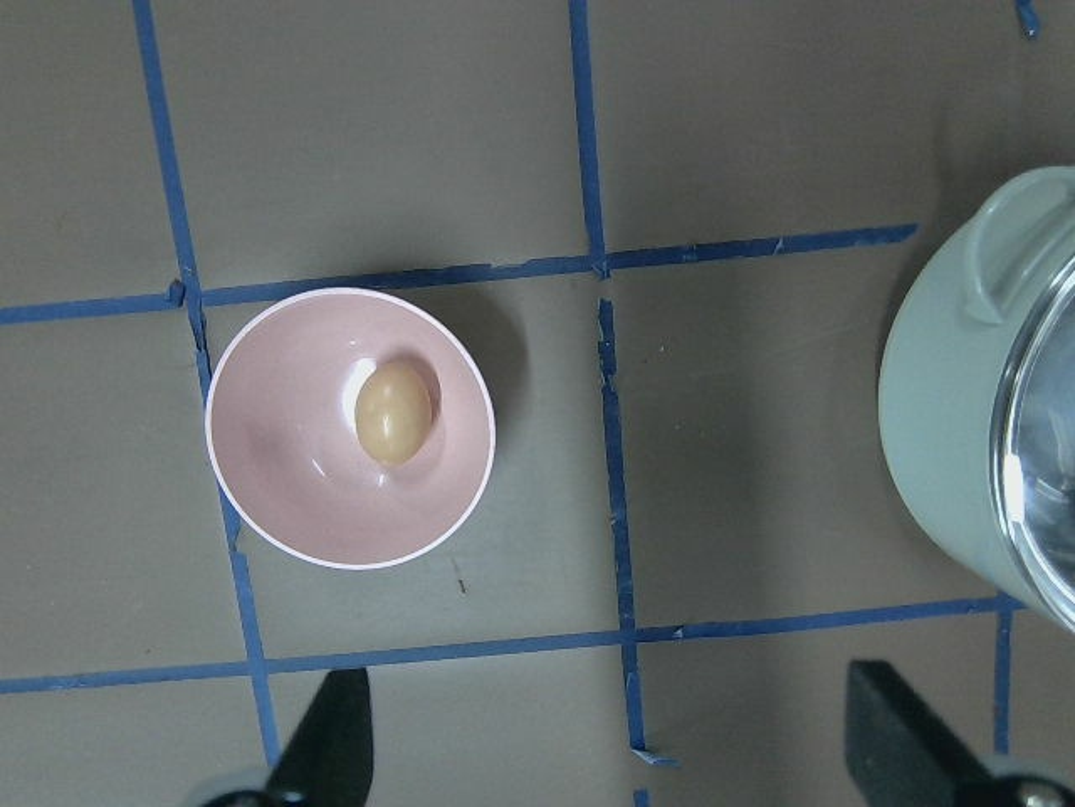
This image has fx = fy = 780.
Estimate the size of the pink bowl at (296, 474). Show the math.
Actual size ≈ 14.8 cm
Opposite edges: (205, 428), (494, 428)
Size in the image = 494 - 205 = 289 px
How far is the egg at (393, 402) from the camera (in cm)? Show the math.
Actual size ≈ 5.8 cm
Opposite edges: (393, 362), (393, 464)
Size in the image = 464 - 362 = 102 px
Depth = focal length × actual size / size in the image = 780 × 5.8 / 102 = 44.4 cm
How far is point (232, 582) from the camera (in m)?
0.488
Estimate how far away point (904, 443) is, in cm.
42.4
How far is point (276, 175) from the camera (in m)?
0.442
